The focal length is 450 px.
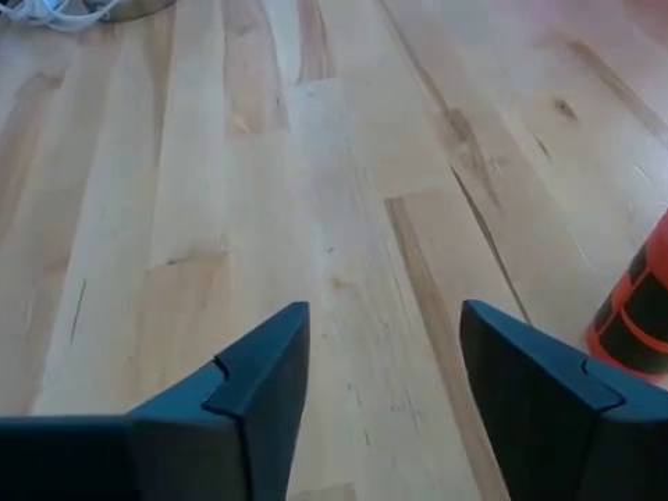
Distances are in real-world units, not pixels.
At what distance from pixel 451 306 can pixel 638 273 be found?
3.12 inches

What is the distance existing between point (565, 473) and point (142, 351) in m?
0.194

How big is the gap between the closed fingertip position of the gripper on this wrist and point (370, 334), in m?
0.097

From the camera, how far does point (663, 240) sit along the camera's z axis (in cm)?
13.0

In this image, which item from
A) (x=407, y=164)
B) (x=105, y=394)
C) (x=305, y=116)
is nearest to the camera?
(x=105, y=394)

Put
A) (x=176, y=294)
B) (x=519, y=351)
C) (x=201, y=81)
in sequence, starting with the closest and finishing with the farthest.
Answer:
(x=519, y=351)
(x=176, y=294)
(x=201, y=81)

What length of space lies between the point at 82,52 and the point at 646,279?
0.456 meters

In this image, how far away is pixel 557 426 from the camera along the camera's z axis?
0.066 m

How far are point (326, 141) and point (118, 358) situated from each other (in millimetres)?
169

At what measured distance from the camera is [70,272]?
25.0 cm

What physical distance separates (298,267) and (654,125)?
0.224 metres

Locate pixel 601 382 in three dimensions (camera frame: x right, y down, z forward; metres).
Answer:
(0.039, 0.019, 0.065)

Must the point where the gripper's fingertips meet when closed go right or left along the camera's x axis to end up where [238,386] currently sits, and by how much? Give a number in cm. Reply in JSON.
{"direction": "left", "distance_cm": 2.9}

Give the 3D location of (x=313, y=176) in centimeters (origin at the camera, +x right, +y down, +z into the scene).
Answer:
(-1.2, -4.4, 27.0)

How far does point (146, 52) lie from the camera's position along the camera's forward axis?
38.9cm

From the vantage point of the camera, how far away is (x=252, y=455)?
0.213 feet

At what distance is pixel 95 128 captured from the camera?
1.080ft

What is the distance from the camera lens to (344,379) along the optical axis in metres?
0.193

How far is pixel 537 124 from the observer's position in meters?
0.271

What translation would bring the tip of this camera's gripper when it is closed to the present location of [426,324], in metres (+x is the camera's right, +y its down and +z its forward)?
(0.027, 0.016, 0.093)

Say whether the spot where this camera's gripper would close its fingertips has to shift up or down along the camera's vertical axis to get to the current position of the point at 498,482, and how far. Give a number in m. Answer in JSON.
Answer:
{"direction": "down", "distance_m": 0.066}

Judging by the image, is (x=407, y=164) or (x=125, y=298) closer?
(x=125, y=298)

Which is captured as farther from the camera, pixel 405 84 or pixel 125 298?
pixel 405 84

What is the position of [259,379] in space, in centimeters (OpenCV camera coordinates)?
(-1.1, 1.9, 6.9)

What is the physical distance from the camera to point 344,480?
6.66 inches

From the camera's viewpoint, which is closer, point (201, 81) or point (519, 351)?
point (519, 351)

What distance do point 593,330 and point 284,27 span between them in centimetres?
33.6
